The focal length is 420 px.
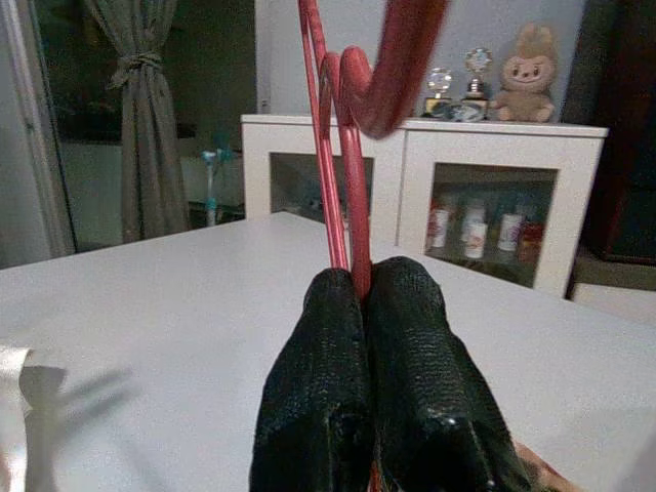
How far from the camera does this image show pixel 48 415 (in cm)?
30.7

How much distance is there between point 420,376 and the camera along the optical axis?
61 millimetres

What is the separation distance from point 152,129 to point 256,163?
56.6 cm

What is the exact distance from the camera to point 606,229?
3.079 ft

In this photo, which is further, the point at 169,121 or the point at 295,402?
the point at 169,121

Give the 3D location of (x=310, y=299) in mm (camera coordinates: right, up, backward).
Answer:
(-3, -11, -85)

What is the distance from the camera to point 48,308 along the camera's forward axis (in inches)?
18.23

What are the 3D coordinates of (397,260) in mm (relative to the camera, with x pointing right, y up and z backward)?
(16, -4, -93)

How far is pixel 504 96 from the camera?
3.699 feet

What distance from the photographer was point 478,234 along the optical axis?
1009 millimetres

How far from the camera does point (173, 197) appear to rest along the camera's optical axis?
1.43 meters

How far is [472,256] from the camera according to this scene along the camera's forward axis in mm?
1020

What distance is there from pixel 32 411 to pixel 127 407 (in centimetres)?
6.7

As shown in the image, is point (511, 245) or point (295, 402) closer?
point (295, 402)

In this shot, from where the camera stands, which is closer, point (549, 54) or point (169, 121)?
point (549, 54)

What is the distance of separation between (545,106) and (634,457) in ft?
3.38

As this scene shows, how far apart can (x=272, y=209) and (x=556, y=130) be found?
0.66m

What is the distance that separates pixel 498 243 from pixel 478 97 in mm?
420

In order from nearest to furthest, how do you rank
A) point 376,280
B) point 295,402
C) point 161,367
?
point 295,402 → point 376,280 → point 161,367

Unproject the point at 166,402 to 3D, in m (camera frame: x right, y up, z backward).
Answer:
(-0.123, -0.123, -0.324)

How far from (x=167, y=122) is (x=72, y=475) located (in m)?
1.30

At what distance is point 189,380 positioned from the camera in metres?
0.35

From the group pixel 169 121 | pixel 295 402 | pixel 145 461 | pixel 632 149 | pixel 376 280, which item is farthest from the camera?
pixel 169 121
